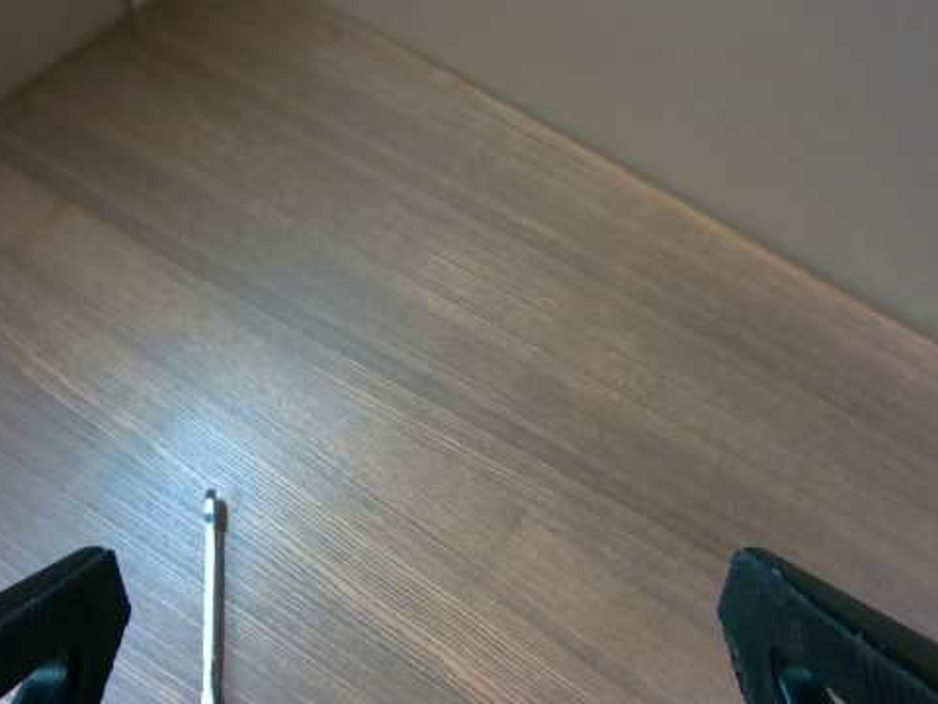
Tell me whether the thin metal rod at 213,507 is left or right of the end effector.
left

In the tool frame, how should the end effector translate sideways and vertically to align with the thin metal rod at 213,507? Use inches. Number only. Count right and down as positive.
(-4.7, 6.2)

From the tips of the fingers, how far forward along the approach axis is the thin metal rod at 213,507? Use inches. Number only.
8.1

